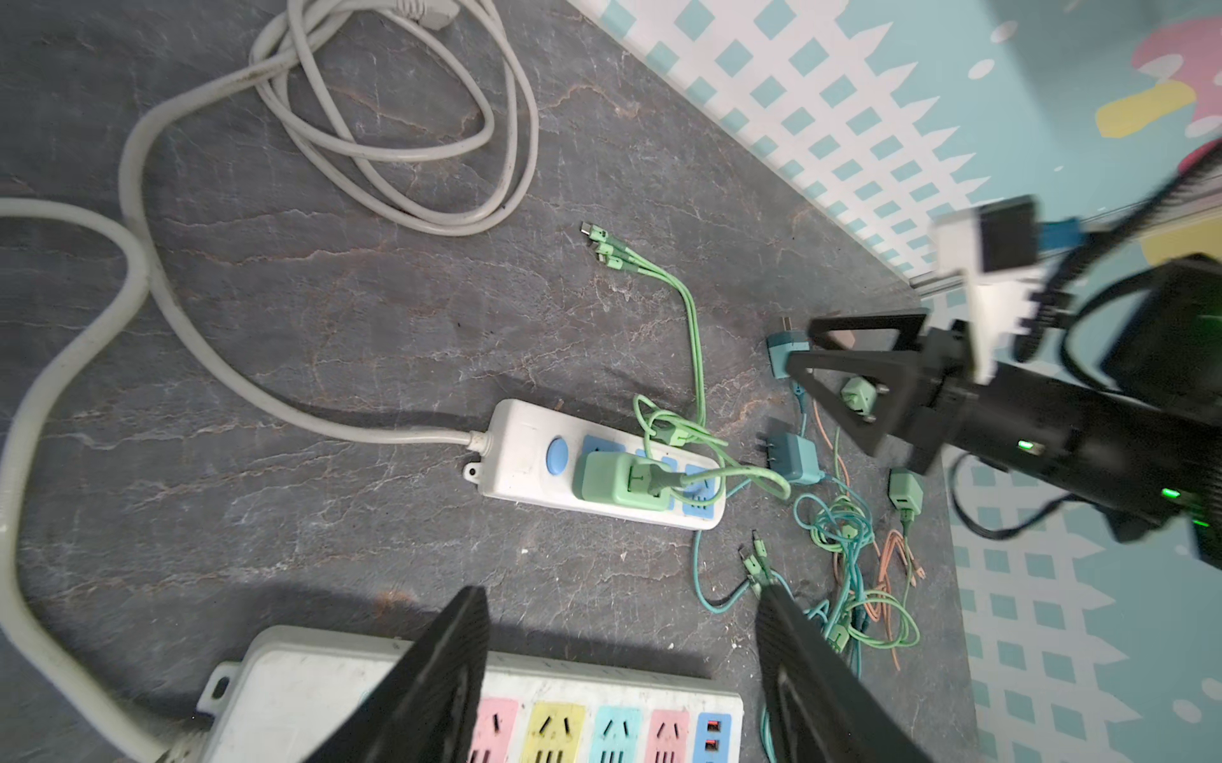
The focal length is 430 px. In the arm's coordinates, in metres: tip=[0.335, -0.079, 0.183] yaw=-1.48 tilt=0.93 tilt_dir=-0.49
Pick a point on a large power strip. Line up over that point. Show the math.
Large power strip: at (298, 687)
Where the gripper would land: (419, 543)
Error right in the picture ≈ -0.046 m
Error up in the picture ≈ -0.045 m
Picture right, in the arm's axes = (cos(yaw), sin(yaw)) = (cos(-1.48), sin(-1.48)) = (0.091, -0.996)
Picture up, in the arm's axes = (-sin(yaw), cos(yaw)) = (0.996, 0.091)
Move = error right × picture right + error up × picture up = -0.046 × (0.091, -0.996) + (-0.045) × (0.996, 0.091) = (-0.049, 0.042) m
New position = tip + move = (0.335, -0.079) + (-0.049, 0.042) = (0.286, -0.037) m
Distance to move = √((-0.049)² + 0.042²) = 0.065 m
Lined up to begin with (within 0.02 m)? 0.065 ≥ 0.02, so no
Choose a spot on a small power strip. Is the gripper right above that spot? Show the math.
Small power strip: at (513, 436)
Where the gripper would land: (419, 543)
Error right in the picture ≈ 0.037 m
Error up in the picture ≈ 0.054 m
Picture right, in the arm's axes = (cos(yaw), sin(yaw)) = (cos(-1.48), sin(-1.48)) = (0.091, -0.996)
Picture up, in the arm's axes = (-sin(yaw), cos(yaw)) = (0.996, 0.091)
Move = error right × picture right + error up × picture up = 0.037 × (0.091, -0.996) + 0.054 × (0.996, 0.091) = (0.057, -0.032) m
New position = tip + move = (0.335, -0.079) + (0.057, -0.032) = (0.392, -0.111) m
Distance to move = √(0.057² + (-0.032)²) = 0.065 m
Lined up (within 0.02 m)? 0.065 ≥ 0.02, so no
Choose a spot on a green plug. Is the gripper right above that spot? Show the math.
Green plug: at (624, 485)
Where the gripper would land: (419, 543)
Error right in the picture ≈ 0.082 m
Error up in the picture ≈ 0.028 m
Picture right, in the arm's axes = (cos(yaw), sin(yaw)) = (cos(-1.48), sin(-1.48)) = (0.091, -0.996)
Picture up, in the arm's axes = (-sin(yaw), cos(yaw)) = (0.996, 0.091)
Move = error right × picture right + error up × picture up = 0.082 × (0.091, -0.996) + 0.028 × (0.996, 0.091) = (0.035, -0.079) m
New position = tip + move = (0.335, -0.079) + (0.035, -0.079) = (0.370, -0.158) m
Distance to move = √(0.035² + (-0.079)²) = 0.086 m
Lined up (within 0.02 m)? 0.086 ≥ 0.02, so no
